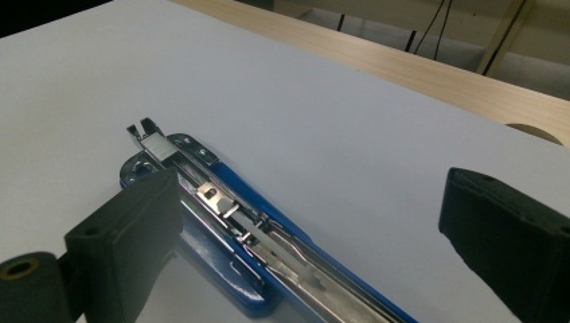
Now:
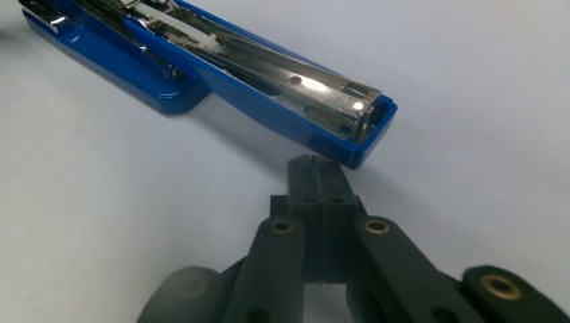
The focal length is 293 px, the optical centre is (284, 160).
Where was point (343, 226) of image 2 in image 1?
out of view
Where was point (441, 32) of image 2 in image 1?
hidden
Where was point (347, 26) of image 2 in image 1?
[413, 208]
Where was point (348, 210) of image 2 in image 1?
on the gripper
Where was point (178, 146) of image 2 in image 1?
out of view
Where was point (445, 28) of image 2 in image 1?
hidden
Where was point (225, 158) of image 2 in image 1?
out of view
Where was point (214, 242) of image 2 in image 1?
out of view
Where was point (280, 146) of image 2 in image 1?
out of view
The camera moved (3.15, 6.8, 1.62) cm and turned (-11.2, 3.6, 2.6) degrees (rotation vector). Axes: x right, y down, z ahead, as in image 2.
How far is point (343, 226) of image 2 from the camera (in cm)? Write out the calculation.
Same point in image 1: out of view, so can't triangulate
Estimated depth ≈ 7.3 cm
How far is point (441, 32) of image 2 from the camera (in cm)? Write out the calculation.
Same point in image 1: hidden, so can't triangulate
Estimated depth ≈ 16.3 cm
